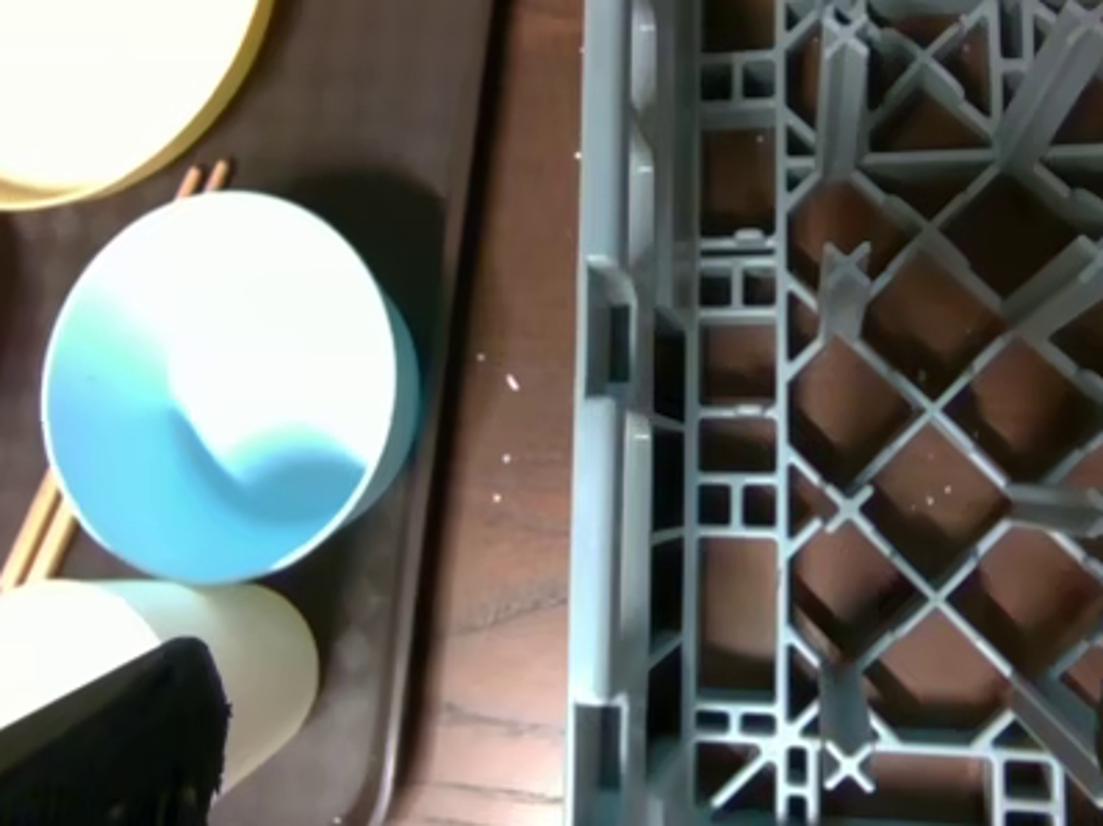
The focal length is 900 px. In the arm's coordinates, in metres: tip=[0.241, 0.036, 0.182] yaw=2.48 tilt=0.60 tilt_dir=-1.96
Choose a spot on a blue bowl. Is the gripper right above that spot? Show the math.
Blue bowl: pixel (225, 389)
Where the gripper would land: (760, 582)
Gap right in the image ~ -0.186 m
Gap up in the image ~ 0.063 m
Image right, in the arm's axes = (cos(yaw), sin(yaw)) = (cos(2.48), sin(2.48)) = (-0.789, 0.614)
Image up, in the arm's axes = (-sin(yaw), cos(yaw)) = (-0.614, -0.789)
Move = gap right * image right + gap up * image up = -0.186 * (-0.789, 0.614) + 0.063 * (-0.614, -0.789) = (0.108, -0.164) m
Goal = tip + move = (0.241, 0.036) + (0.108, -0.164) = (0.349, -0.128) m
Length of the move = sqrt(0.108**2 + (-0.164)**2) = 0.196 m
Lined up (within 0.02 m)? 0.196 >= 0.02, so no
